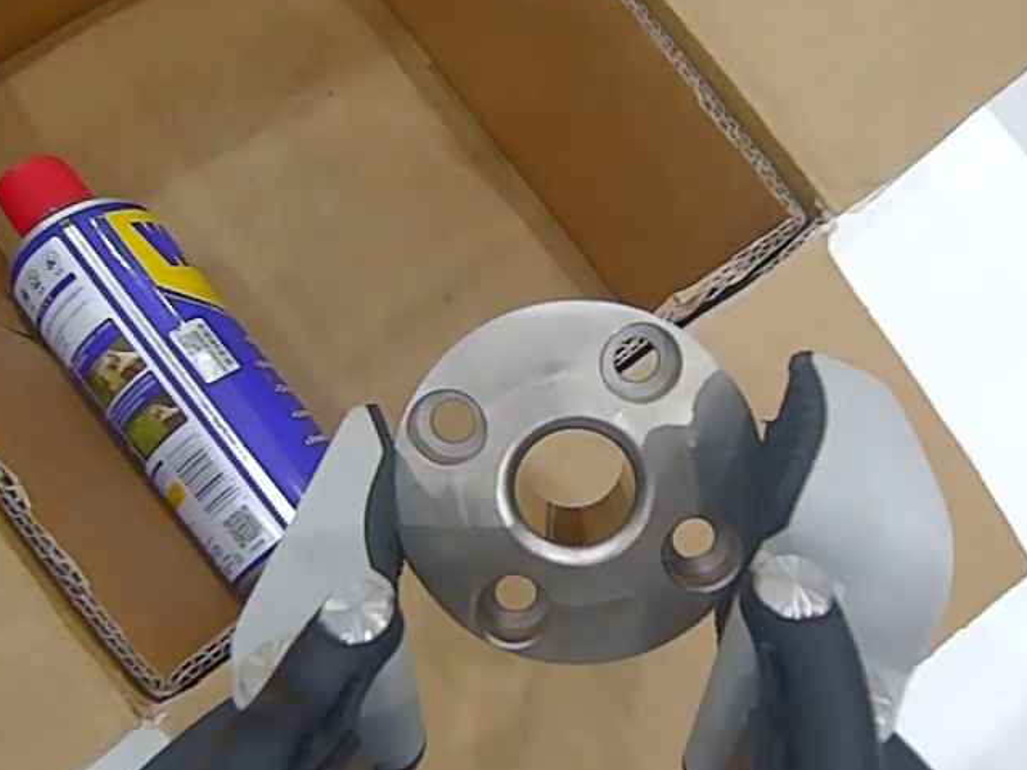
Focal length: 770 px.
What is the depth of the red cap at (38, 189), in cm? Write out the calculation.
Actual span ≈ 3.1 cm
Opposite edges: (2, 210), (71, 171)
Span in pixels = √((71 - 2)² + (210 - 171)²) = 79 px
Depth = focal length · actual span / span in pixels = 770 · 3.1 / 79 = 30.2 cm
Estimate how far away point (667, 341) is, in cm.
11.3
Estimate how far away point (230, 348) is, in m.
0.298
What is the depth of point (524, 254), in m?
0.379
